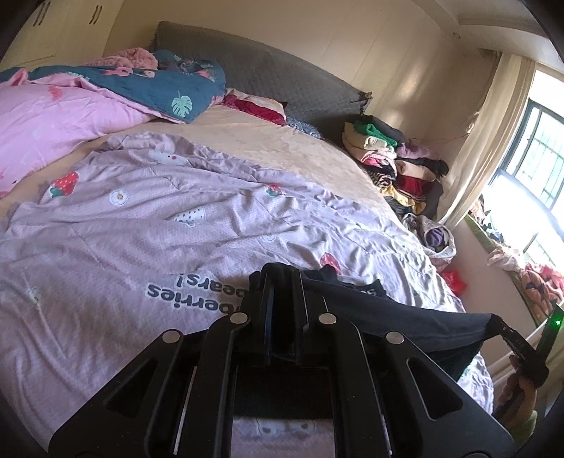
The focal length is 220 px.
(1) Which is further into the scene, the point at 175,346 or the bed at 148,226?
Solution: the bed at 148,226
(2) For this image, determine the depth of the point at 230,93.
Solution: 54.1 inches
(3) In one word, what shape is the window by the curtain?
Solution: Rectangular
(4) what's the real distance the bed at 148,226 to the point at 373,74
Solution: 96.3 inches
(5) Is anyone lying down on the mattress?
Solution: No, nobody is lying on it.
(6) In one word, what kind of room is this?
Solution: Bedroom
